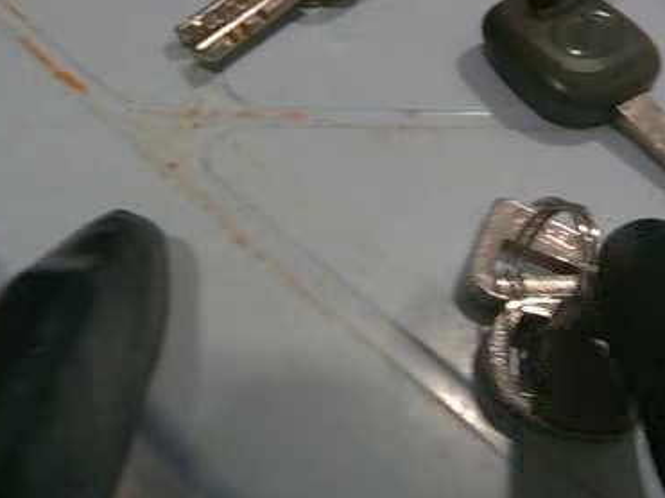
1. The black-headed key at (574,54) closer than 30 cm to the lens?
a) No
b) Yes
b)
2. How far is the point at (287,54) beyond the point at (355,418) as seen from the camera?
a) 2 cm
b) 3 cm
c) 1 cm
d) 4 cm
d)
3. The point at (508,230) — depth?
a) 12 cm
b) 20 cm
a)
